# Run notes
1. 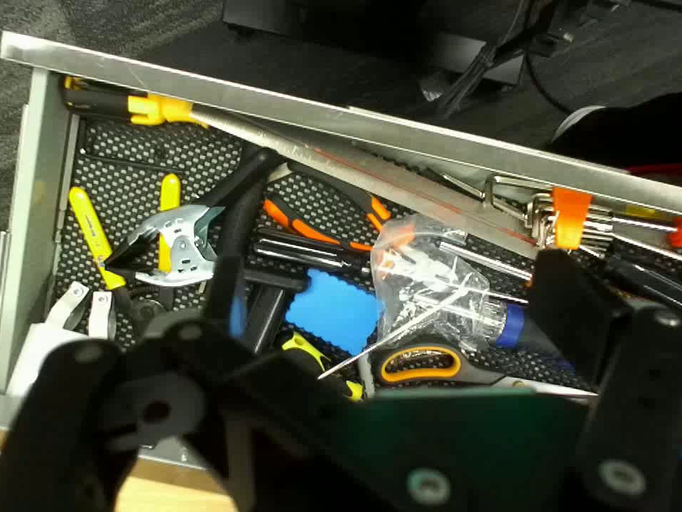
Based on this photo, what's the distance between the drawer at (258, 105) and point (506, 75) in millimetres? 894 mm
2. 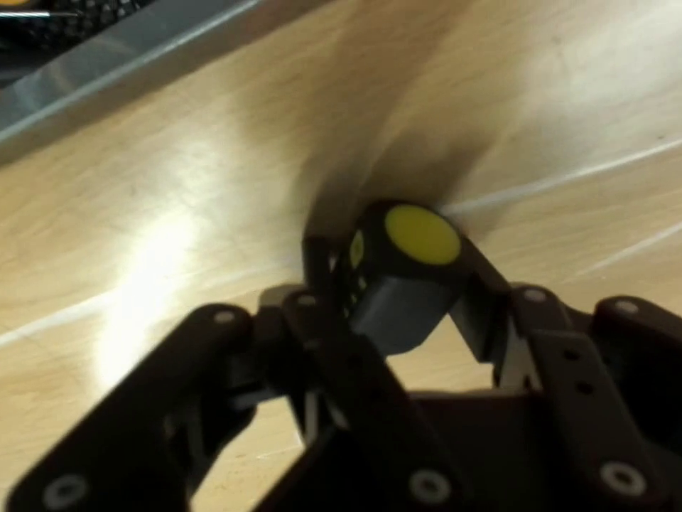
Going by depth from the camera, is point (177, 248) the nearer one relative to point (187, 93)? No
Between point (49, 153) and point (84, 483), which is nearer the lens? Point (84, 483)
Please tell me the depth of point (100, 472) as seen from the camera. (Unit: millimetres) 77 mm
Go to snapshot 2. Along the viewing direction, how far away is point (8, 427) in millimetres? 228 mm
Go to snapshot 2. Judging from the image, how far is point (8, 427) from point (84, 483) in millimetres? 195 mm
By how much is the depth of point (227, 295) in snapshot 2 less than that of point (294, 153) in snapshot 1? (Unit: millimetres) 226 mm
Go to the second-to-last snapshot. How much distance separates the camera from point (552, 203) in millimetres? 394 mm
